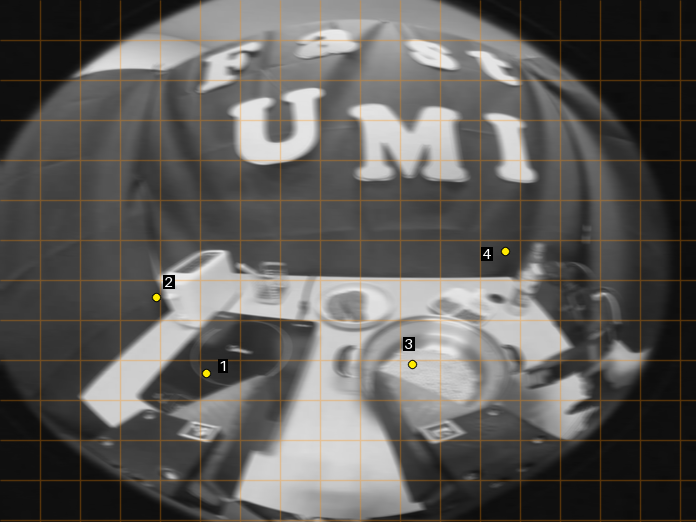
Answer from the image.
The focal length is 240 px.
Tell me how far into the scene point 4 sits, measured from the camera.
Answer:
77.8 centimetres
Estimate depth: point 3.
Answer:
41.5 centimetres
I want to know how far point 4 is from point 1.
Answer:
104.8 centimetres
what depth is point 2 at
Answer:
78.4 centimetres
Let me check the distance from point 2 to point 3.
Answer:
107.5 centimetres
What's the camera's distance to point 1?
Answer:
33.0 centimetres
